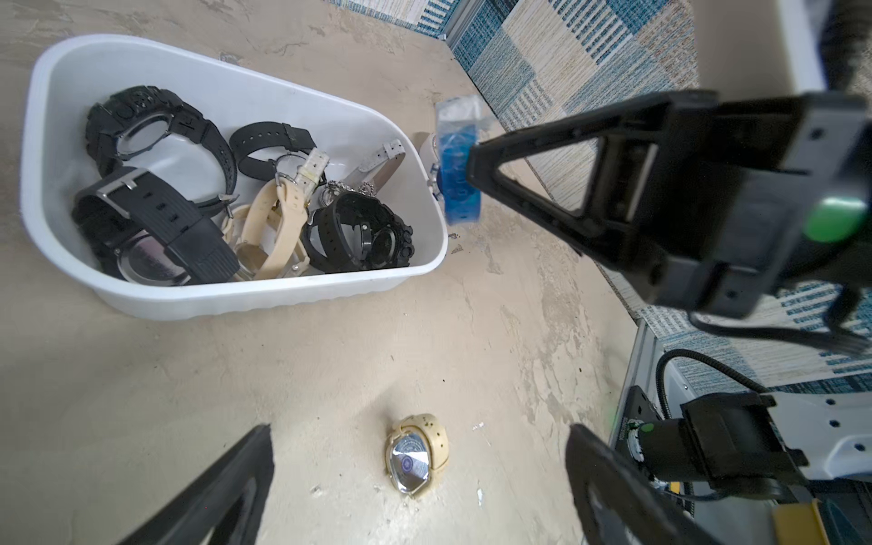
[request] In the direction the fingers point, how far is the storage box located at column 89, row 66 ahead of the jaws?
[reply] The storage box located at column 89, row 66 is 13.2 cm ahead.
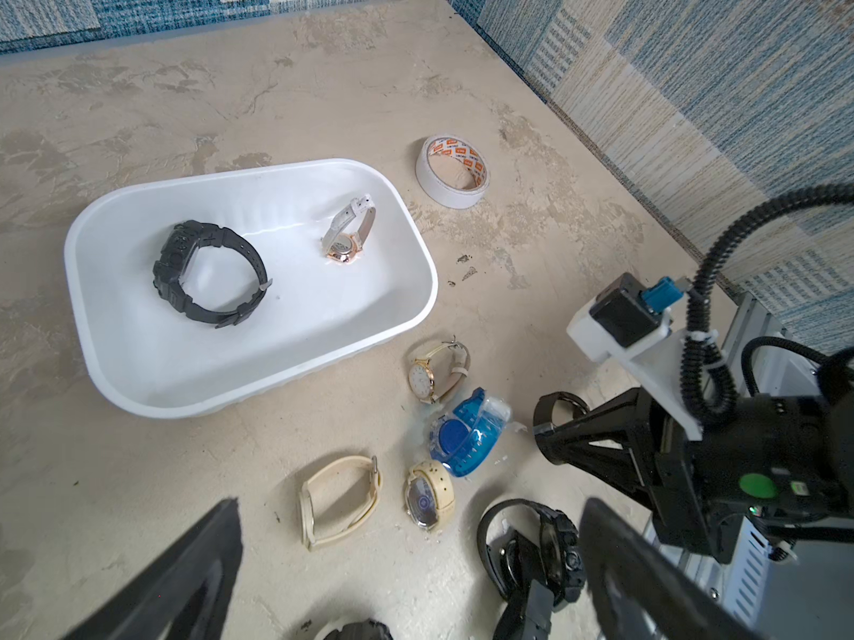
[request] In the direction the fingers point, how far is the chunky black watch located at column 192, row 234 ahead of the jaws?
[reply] The chunky black watch located at column 192, row 234 is 20.2 cm ahead.
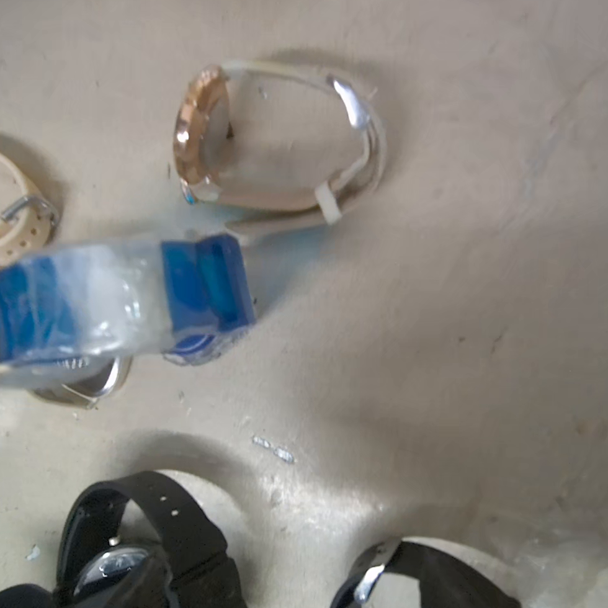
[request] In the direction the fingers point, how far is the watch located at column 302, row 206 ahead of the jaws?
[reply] The watch located at column 302, row 206 is 7.5 cm ahead.
